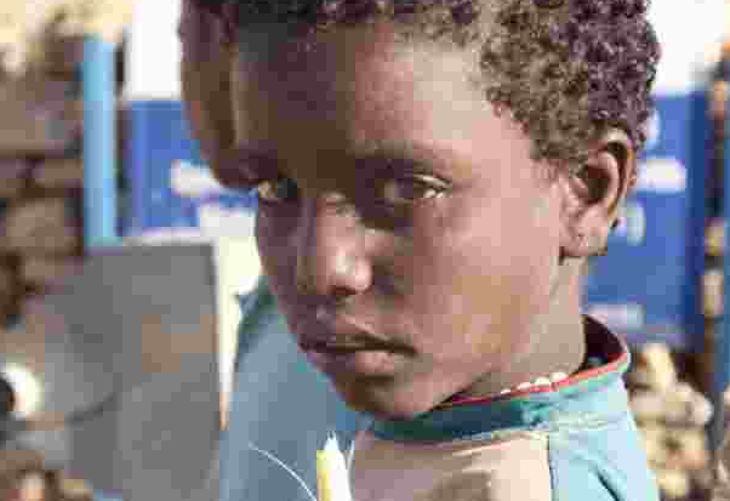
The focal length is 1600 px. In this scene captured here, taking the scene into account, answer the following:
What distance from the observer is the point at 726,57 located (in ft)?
14.8

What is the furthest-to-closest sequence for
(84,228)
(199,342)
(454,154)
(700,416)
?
(84,228)
(700,416)
(199,342)
(454,154)

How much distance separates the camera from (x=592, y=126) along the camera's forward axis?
1122mm

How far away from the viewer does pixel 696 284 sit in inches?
173

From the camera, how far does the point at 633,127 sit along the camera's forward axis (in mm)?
1166

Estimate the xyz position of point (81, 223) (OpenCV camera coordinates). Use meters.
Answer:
(-0.93, -0.09, 5.26)

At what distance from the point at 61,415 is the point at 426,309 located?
1404mm

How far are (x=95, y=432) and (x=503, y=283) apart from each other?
5.02ft

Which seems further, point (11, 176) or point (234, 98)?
point (11, 176)

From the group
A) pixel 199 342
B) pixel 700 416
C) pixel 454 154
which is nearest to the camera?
pixel 454 154

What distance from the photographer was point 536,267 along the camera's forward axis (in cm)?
109

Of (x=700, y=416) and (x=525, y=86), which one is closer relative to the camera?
(x=525, y=86)

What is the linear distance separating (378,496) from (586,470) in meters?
0.17

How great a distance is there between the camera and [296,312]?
109 cm

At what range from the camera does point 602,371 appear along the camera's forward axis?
3.70 feet

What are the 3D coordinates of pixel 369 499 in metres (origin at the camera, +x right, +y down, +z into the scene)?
(0.00, 0.18, 1.15)

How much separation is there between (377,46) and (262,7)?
0.37ft

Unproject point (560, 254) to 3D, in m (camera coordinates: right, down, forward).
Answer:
(0.14, 0.00, 1.14)

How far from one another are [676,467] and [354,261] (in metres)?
3.72

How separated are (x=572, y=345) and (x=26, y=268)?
4299 mm

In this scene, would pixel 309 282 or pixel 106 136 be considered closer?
pixel 309 282

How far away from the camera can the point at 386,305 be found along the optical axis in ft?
3.50

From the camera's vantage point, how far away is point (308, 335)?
3.54ft
